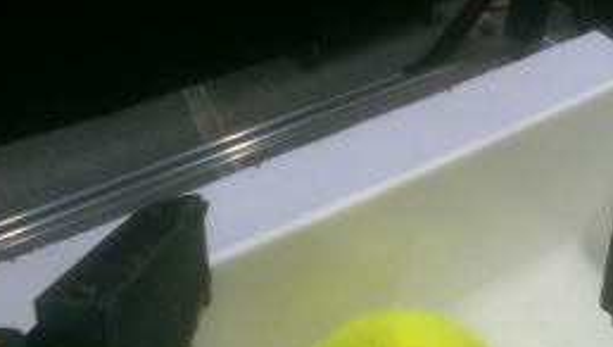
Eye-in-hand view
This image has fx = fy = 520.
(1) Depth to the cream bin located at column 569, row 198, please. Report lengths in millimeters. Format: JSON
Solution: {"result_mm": 192}
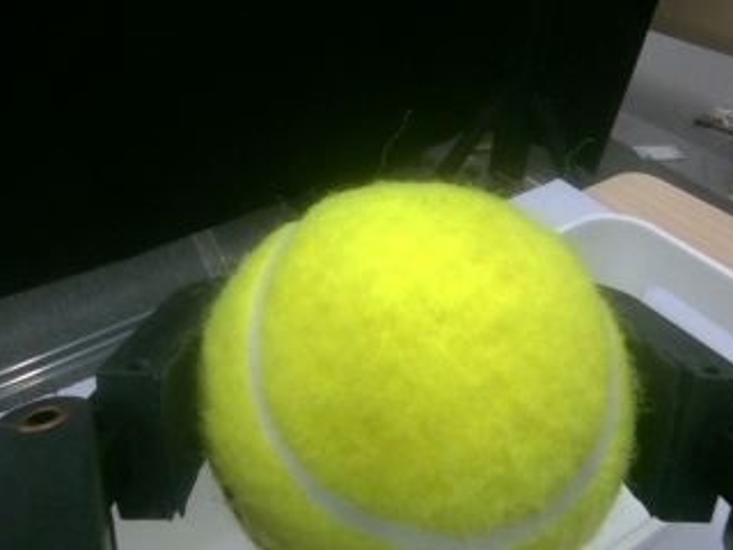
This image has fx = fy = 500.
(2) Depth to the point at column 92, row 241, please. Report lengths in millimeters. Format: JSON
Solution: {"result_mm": 1025}
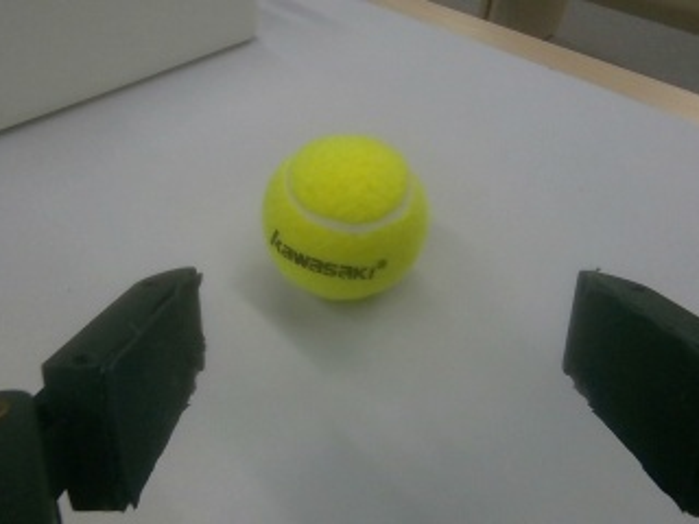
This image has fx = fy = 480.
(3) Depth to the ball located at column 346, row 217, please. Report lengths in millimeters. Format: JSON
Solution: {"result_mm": 164}
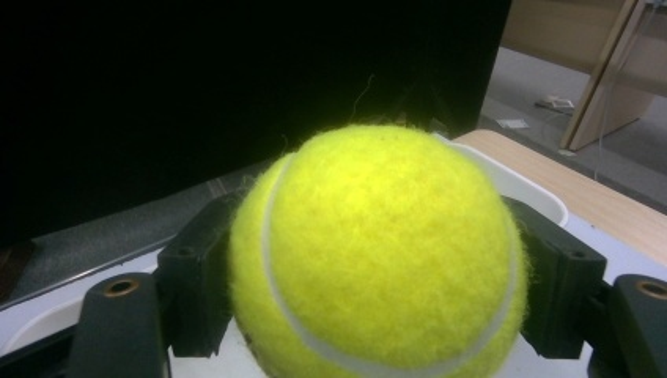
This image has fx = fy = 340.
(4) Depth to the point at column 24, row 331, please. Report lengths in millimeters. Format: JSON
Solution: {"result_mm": 153}
